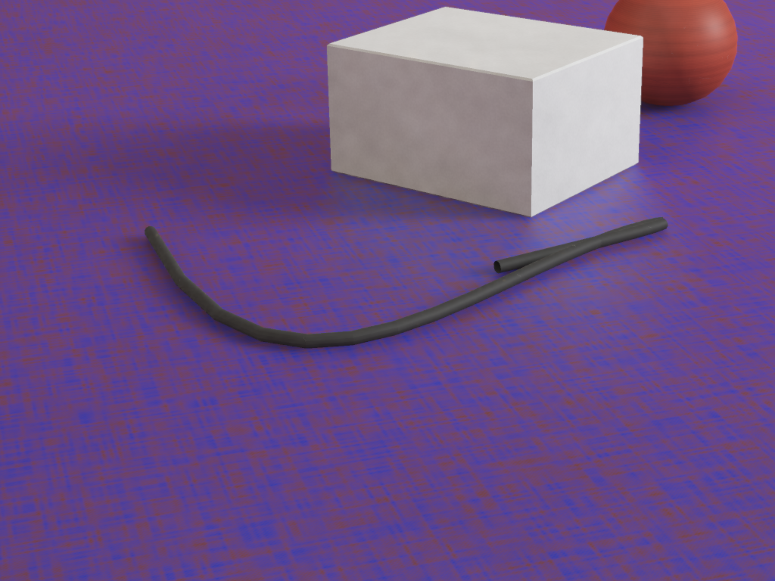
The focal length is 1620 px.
Operator: How far from the camera would you say the box at (485, 107) is? No need to be exact.
Robot: I'd say 61 centimeters.
Operator: How much distance separates the camera from pixel (322, 103)? No need to be exact.
Robot: About 77 centimeters.
Operator: camera to pixel (319, 100) longer than camera to pixel (715, 212)? True or false?
Robot: true
Operator: How far from the camera would you say pixel (70, 437) is? No need to be exact.
Robot: About 46 centimeters.
Operator: quick check: pixel (182, 271) or pixel (740, 50) closer to cam?
Robot: Pixel (182, 271), it seems.
Operator: What distance separates pixel (375, 166) from the camera? No need to be exact.
Robot: 66 centimeters or so.
Operator: how far apart pixel (322, 103) and the box at (485, 107)
No need to be exact.
Robot: Roughly 17 centimeters in a straight line.
